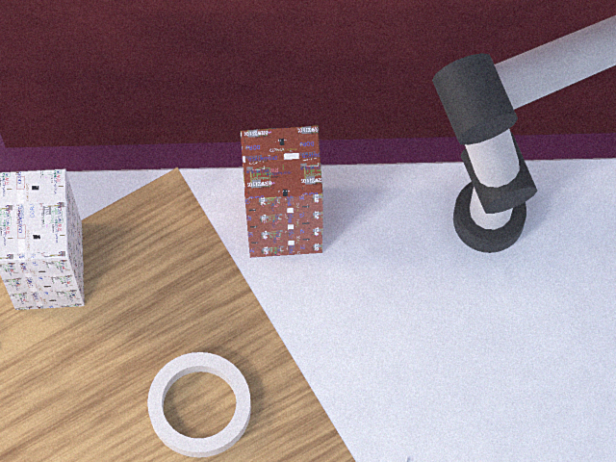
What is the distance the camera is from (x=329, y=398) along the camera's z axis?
2437 mm

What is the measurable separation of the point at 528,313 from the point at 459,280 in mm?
79

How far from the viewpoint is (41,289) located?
2.401 meters

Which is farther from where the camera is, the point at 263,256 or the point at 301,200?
the point at 263,256

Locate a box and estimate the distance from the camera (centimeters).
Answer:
[40,240], 231.0 centimeters

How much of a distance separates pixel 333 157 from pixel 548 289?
2.415 feet

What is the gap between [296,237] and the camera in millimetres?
2428

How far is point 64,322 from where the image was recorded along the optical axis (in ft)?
8.079

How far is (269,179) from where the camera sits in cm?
231.1

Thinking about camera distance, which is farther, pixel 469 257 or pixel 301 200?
pixel 469 257

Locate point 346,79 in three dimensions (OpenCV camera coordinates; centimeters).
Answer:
(4.7, -18.9, 296.0)

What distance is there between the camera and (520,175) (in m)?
2.328

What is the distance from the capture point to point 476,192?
234.8 centimetres

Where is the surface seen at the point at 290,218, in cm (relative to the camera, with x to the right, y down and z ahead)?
(-1.8, -1.2, 237.0)

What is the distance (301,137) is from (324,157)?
0.834m

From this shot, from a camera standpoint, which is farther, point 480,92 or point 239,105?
point 239,105

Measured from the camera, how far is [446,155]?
3159 mm

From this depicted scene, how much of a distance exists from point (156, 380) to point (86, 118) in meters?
0.727
